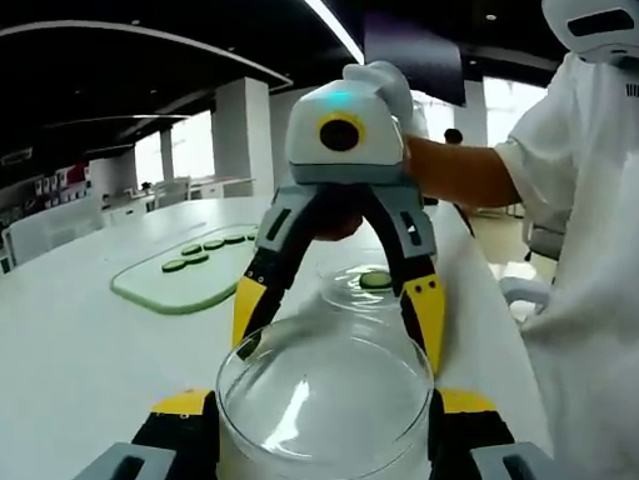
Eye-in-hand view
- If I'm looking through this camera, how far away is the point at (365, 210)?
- about 19.1 centimeters
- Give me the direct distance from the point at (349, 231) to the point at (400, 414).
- about 14.6 centimeters
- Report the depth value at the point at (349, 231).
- about 21.6 centimeters
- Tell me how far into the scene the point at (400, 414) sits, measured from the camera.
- about 9.9 centimeters
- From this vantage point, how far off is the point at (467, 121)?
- about 392.4 centimeters
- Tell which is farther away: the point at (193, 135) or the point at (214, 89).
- the point at (193, 135)
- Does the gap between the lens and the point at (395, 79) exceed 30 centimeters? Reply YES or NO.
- NO
